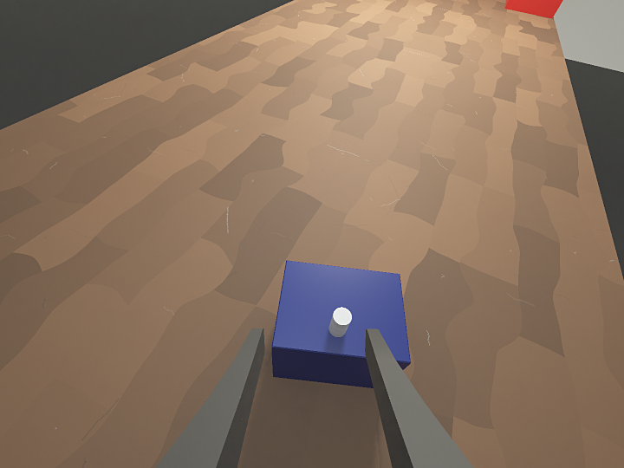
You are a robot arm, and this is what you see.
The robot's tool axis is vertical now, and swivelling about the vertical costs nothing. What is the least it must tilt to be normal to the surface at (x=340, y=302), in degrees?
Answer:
0 degrees
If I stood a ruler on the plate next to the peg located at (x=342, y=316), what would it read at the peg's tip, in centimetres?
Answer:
1.4 centimeters
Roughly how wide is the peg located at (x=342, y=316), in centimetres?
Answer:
0.8 centimeters
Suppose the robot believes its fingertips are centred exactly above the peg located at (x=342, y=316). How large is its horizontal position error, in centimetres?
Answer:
2.4 centimeters
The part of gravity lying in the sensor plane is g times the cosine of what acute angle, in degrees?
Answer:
50 degrees
